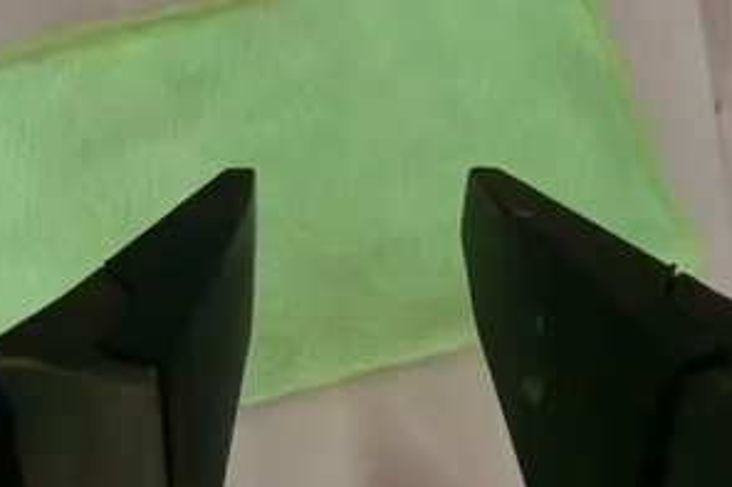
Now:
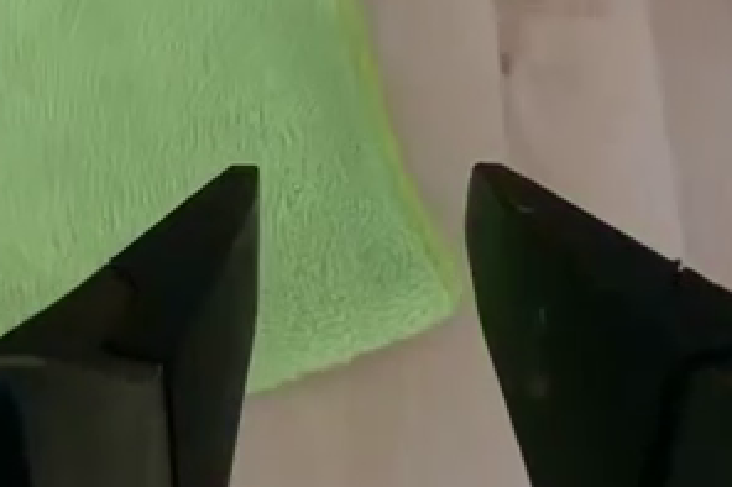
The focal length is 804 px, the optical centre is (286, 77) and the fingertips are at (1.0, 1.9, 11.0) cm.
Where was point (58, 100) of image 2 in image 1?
[408, 114]
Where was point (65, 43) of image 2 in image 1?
[412, 74]
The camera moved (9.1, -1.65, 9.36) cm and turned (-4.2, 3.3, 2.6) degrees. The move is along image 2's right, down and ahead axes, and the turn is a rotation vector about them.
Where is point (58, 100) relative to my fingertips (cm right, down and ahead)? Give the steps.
Match in image 1: (408, 114)
Lens distortion: small
With the camera's turn undone = (408, 114) rotated by (4.2, -3.3, -2.6) degrees = (361, 50)
Disparity in x = 361 - 58 = 303 px
Pixels from centre = 361 - 286 = 75 px
Depth = (focal length * move right - pixels from centre * move ahead) / disparity = (804 * 9.1 - 75 * 9.36) / 303 = (7316.4 - 702) / 303 = 6614.4 / 303 = 21.8 cm
Right of the camera = (x - centre x) * depth / focal length = (58 - 286) * 21.8 / 804 = -6.2 cm
Down from the camera = (y - centre y) * depth / focal length = (100 - 77) * 21.8 / 804 = 0.6 cm
Offset = (right, down, depth) - fingertips = (-6.2, 0.6, 21.8) - (1.0, 1.9, 11.0) = (-7.2, -1.3, 10.8) cm
Is that point where the fingertips would close? no
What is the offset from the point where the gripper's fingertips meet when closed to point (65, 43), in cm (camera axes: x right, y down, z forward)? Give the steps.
Match in image 1: (412, 74)
Lens distortion: small
With the camera's turn undone = (412, 74) rotated by (4.2, -3.3, -2.6) degrees = (364, 11)
Disparity in x = 364 - 65 = 299 px
Pixels from centre = 364 - 286 = 78 px
Depth = (focal length * move right - pixels from centre * move ahead) / disparity = (804 * 9.1 - 78 * 9.36) / 299 = (7316.4 - 730.08) / 299 = 6586.32 / 299 = 22.0 cm
Right of the camera = (x - centre x) * depth / focal length = (65 - 286) * 22.0 / 804 = -6.0 cm
Down from the camera = (y - centre y) * depth / focal length = (43 - 77) * 22.0 / 804 = -0.9 cm
Offset = (right, down, depth) - fingertips = (-6.0, -0.9, 22.0) - (1.0, 1.9, 11.0) = (-7.0, -2.8, 11.0) cm
Is that point where the fingertips would close? no
